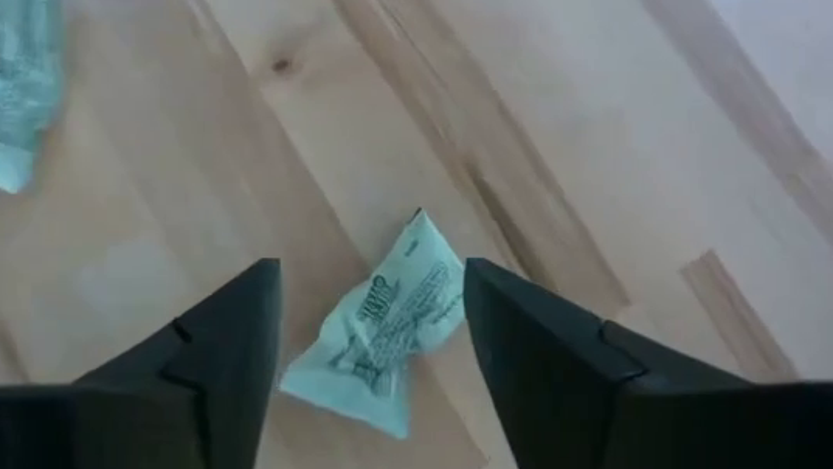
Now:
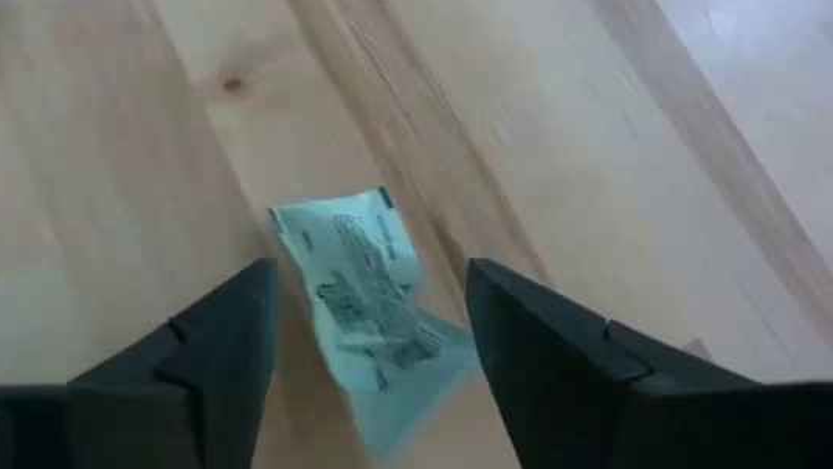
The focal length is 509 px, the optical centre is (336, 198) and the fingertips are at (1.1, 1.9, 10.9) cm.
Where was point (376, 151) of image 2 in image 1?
[414, 113]
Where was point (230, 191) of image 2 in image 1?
[292, 163]
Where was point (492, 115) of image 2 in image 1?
[513, 66]
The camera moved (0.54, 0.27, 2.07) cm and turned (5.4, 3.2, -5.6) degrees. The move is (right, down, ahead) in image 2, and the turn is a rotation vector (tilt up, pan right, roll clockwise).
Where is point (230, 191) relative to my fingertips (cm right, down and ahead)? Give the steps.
Match in image 1: (292, 163)
Lens distortion: small
Without the rotation = (292, 163) rotated by (-5.4, -3.2, 5.6) degrees = (265, 205)
Disparity in x = 265 − 230 = 35 px
Pixels from centre = 265 − 336 = -71 px
Depth = (focal length × move right − pixels from centre × move ahead) / disparity = (509 × 0.54 − (-71) × 2.07) / 35 = (274.86 − (-146.97)) / 35 = 421.83 / 35 = 12.1 cm
Right of the camera = (x − centre x) × depth / focal length = (230 − 336) × 12.1 / 509 = -2.5 cm
Down from the camera = (y − centre y) × depth / focal length = (191 − 198) × 12.1 / 509 = -0.2 cm
Offset = (right, down, depth) − fingertips = (-2.5, -0.2, 12.1) − (1.1, 1.9, 10.9) = (-3.6, -2.1, 1.2) cm
Would closing now pinch that exact spot? no
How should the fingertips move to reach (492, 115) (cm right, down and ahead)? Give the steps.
Match in image 1: (513, 66)
Lens distortion: small
Without the rotation = (513, 66) rotated by (-5.4, -3.2, 5.6) degrees = (488, 134)
Disparity in y = 134 − 115 = 19 px
Pixels from centre = 134 − 198 = -64 px
Depth = (focal length × move down − pixels from centre × move ahead) / disparity = (509 × 0.27 − (-64) × 2.07) / 19 = (137.43 − (-132.48)) / 19 = 269.91 / 19 = 14.2 cm
Right of the camera = (x − centre x) × depth / focal length = (492 − 336) × 14.2 / 509 = 4.4 cm
Down from the camera = (y − centre y) × depth / focal length = (115 − 198) × 14.2 / 509 = -2.3 cm
Offset = (right, down, depth) − fingertips = (4.4, -2.3, 14.2) − (1.1, 1.9, 10.9) = (3.3, -4.2, 3.3) cm
Would closing now pinch that exact spot? no
